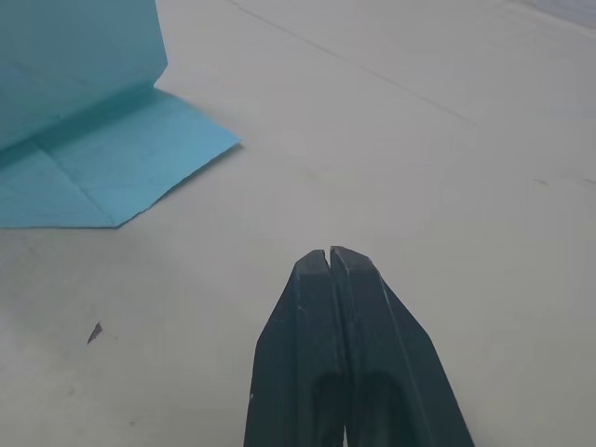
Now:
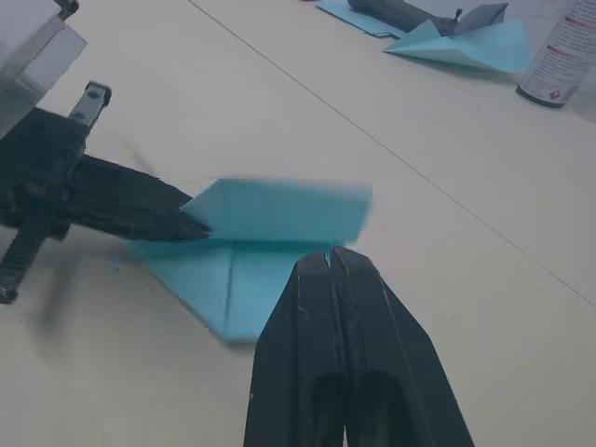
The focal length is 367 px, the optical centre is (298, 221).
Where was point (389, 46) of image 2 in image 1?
out of view
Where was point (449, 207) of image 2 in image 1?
[324, 63]
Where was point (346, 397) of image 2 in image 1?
on the gripper
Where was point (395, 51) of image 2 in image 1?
out of view
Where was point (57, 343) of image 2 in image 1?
out of view
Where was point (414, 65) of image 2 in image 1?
out of view
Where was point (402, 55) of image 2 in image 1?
out of view
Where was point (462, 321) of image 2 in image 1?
[343, 172]
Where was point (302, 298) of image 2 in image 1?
on the gripper
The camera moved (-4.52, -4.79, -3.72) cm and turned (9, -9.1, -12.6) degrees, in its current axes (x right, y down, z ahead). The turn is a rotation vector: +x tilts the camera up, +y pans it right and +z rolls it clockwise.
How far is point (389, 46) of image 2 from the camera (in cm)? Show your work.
In image 1: out of view, so can't triangulate
Depth by eye ≈ 53.8 cm
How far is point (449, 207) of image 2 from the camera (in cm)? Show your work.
In image 1: (324, 63)
Lens distortion: small
Corrected for the turn = (324, 63) rotated by (-9, 9.1, 12.6) degrees = (408, 139)
Parallax in y = 139 − 207 = -68 px
Pixels from centre = 139 − 221 = -82 px
Depth = (focal length × move down − pixels from centre × move ahead) / parallax = (367 × (-4.79) − (-82) × (-3.72)) / (-68) = (-1757.93 − 305.04) / (-68) = -2062.97 / (-68) = 30.3 cm
